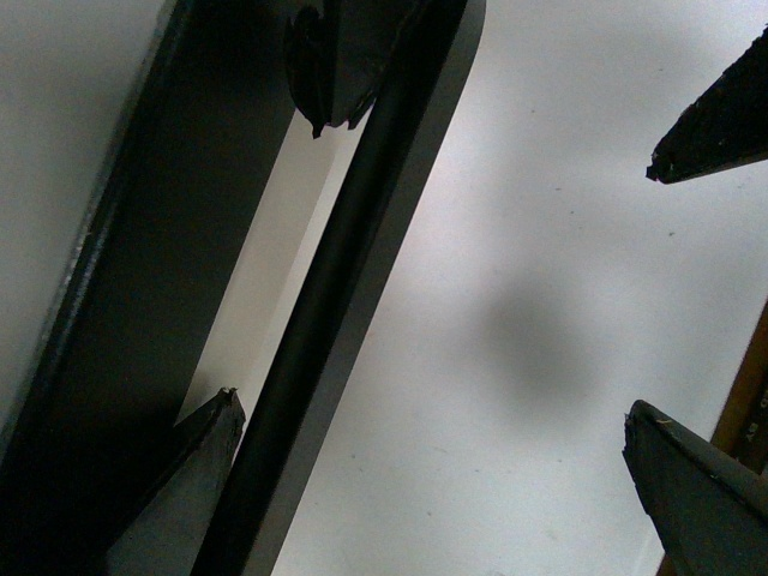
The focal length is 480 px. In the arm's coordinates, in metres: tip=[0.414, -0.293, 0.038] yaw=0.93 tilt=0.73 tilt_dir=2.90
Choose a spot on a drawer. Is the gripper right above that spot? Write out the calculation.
Drawer: at (372, 156)
Going straight down, the gripper lands at: (486, 379)
Error right in the picture ≈ -0.003 m
Error up in the picture ≈ 0.041 m
Picture right, in the arm's axes = (cos(yaw), sin(yaw)) = (cos(0.93), sin(0.93)) = (0.598, 0.802)
Picture up, in the arm's axes = (-sin(yaw), cos(yaw)) = (-0.802, 0.598)
Move = error right × picture right + error up × picture up = -0.003 × (0.598, 0.802) + 0.041 × (-0.802, 0.598) = (-0.035, 0.022) m
Goal = tip + move = (0.414, -0.293) + (-0.035, 0.022) = (0.379, -0.271) m
Distance to move = √((-0.035)² + 0.022²) = 0.041 m
Lined up (within 0.02 m)? 0.041 ≥ 0.02, so no
